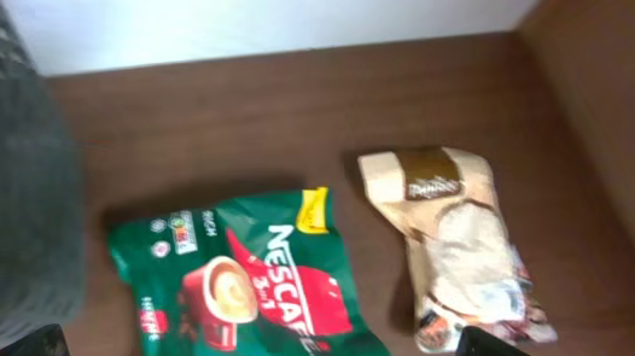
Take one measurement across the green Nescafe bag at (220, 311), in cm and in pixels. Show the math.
Real size ≈ 20.5 cm
Opposite edges: (140, 329), (353, 282)
Size in the image = √((353 - 140)² + (329 - 282)²) = 218 px
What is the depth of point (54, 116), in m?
0.365
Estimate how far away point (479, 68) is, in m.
0.544
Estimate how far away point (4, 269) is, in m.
0.233
